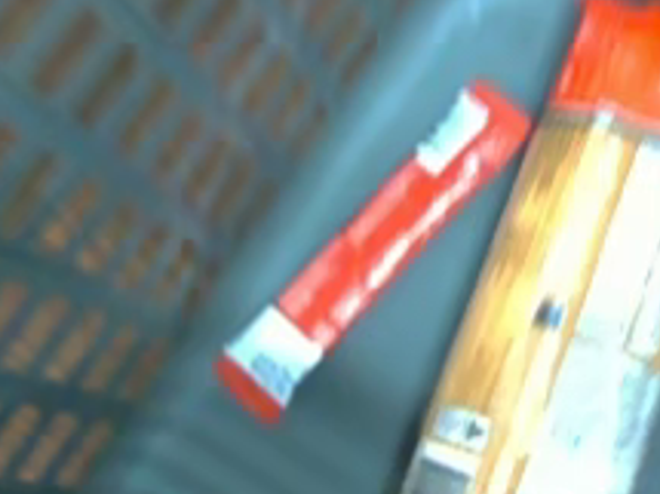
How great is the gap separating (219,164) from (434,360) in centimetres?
11.3

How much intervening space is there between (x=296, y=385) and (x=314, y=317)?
0.028 metres

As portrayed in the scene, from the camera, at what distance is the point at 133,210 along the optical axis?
345 millimetres

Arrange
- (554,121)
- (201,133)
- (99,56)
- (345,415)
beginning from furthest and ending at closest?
(345,415), (554,121), (201,133), (99,56)

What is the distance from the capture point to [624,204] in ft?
1.173

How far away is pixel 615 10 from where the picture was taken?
39.3 centimetres

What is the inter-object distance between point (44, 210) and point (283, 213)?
12.3cm

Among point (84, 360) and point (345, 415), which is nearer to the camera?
point (84, 360)

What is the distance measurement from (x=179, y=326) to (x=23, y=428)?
6.9cm

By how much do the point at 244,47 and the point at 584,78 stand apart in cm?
12.9

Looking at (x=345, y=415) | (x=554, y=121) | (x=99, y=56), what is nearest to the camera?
(x=99, y=56)

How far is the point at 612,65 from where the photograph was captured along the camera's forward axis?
1.226 ft

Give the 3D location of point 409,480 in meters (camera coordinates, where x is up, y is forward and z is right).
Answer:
(-0.087, 0.378, 0.031)

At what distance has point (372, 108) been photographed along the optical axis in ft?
1.376

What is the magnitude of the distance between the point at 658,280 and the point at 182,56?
0.181m

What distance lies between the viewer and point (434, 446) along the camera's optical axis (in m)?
0.373

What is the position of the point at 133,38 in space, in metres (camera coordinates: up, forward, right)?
(0.058, 0.296, -0.052)

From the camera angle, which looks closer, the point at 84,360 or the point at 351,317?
the point at 84,360

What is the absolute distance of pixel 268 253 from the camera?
416 mm

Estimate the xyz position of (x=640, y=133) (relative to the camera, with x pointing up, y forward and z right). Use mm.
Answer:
(43, 361, 115)

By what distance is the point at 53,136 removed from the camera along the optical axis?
29.5 cm

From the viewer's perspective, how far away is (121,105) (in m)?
0.309

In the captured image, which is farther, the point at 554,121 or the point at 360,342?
the point at 360,342
